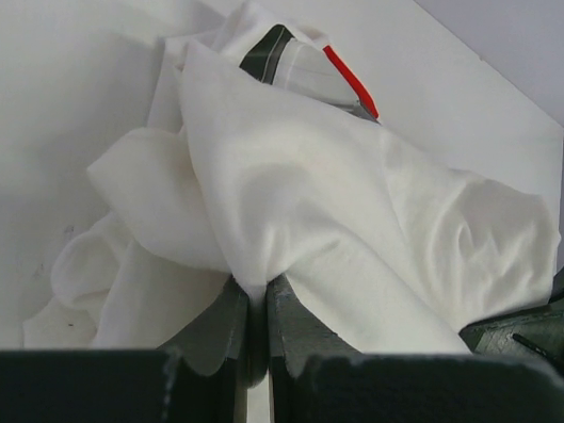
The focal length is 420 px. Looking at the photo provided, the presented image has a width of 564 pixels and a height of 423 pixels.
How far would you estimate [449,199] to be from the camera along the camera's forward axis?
258 mm

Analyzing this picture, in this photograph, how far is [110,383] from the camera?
0.031 m

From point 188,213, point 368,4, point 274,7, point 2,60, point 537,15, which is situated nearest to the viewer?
point 188,213

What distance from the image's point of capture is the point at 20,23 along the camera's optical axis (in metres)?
0.172

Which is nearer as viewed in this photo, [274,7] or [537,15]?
[274,7]

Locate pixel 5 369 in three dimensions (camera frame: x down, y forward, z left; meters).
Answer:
(0.012, 0.031, 0.022)

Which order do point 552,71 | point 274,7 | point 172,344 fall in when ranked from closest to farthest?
point 172,344 < point 274,7 < point 552,71

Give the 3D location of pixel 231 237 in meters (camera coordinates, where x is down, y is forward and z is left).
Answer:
(0.008, 0.126, 0.015)

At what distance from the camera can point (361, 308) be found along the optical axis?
0.547 ft

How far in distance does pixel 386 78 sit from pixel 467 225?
163 mm

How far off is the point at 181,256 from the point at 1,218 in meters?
0.090

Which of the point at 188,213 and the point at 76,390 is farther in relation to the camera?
the point at 188,213

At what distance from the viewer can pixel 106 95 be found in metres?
0.197

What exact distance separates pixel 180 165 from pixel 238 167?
2.1cm

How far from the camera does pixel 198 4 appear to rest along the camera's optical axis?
234 millimetres

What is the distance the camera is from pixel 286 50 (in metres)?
0.225

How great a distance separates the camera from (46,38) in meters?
0.179

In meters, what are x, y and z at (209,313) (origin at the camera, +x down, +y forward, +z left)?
(0.024, 0.098, 0.017)

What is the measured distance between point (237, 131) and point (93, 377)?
4.98 inches

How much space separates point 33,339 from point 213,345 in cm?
13.9

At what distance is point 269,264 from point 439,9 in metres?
0.386

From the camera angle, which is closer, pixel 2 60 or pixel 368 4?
pixel 2 60

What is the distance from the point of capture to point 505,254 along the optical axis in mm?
258
